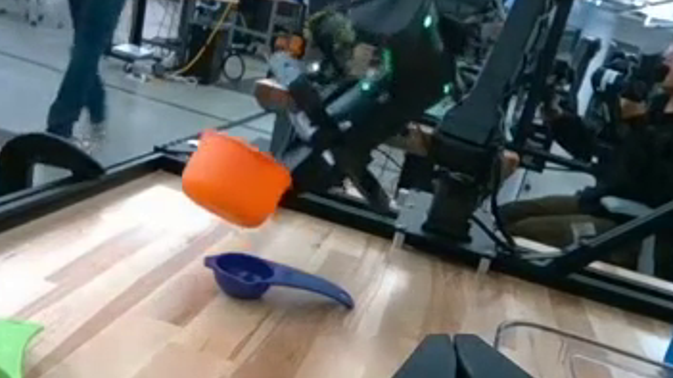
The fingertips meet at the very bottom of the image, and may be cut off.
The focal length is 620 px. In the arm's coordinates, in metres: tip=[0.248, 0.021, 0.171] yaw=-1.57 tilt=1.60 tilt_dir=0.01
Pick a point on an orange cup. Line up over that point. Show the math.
Orange cup: at (236, 183)
Going straight down, the gripper lands: below the picture
Error right in the picture ≈ -0.126 m
Error up in the picture ≈ 0.395 m
Picture right, in the arm's axes = (cos(yaw), sin(yaw)) = (cos(-1.57), sin(-1.57)) = (0.001, -1.000)
Picture up, in the arm's axes = (-sin(yaw), cos(yaw)) = (1.000, 0.001)
Move = error right * picture right + error up * picture up = -0.126 * (0.001, -1.000) + 0.395 * (1.000, 0.001) = (0.395, 0.126) m
New position = tip + move = (0.248, 0.021) + (0.395, 0.126) = (0.643, 0.147) m
Length of the move = sqrt(0.395^2 + 0.126^2) = 0.415 m
Lined up before moving (within 0.02 m)? 0.415 >= 0.02, so no
